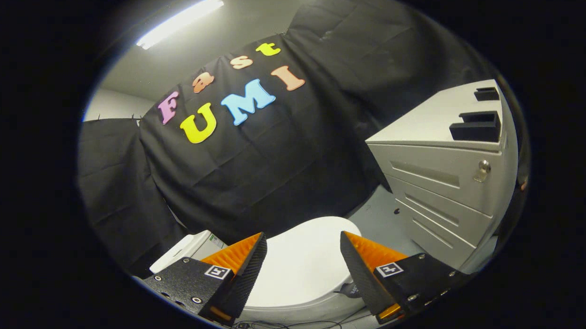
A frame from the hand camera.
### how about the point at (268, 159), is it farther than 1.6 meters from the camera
no

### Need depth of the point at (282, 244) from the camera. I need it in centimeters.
44.7 centimeters

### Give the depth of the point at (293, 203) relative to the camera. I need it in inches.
43.7 inches

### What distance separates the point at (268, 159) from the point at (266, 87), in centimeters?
64.0 centimeters

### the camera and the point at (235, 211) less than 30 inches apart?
no

